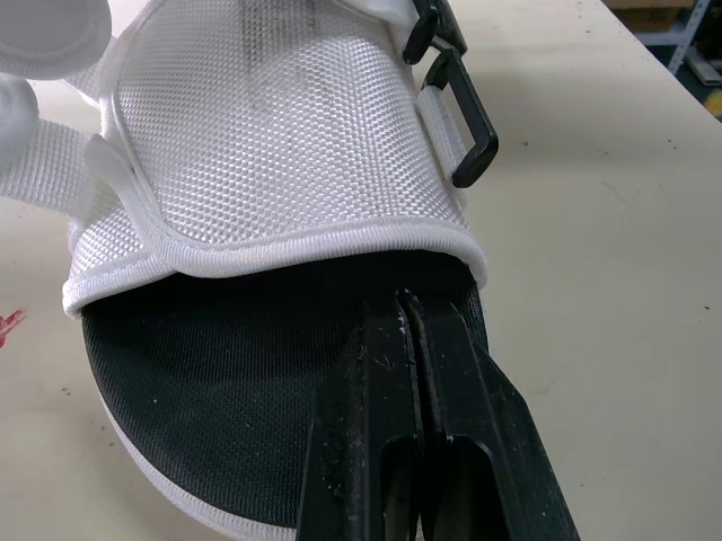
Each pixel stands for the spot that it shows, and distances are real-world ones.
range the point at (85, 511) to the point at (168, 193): 7.3 centimetres
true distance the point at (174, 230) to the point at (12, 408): 7.2 centimetres
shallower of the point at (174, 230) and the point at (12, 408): The point at (174, 230)
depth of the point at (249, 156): 9.7 centimetres
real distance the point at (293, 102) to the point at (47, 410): 10.1 centimetres
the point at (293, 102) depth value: 10.1 centimetres
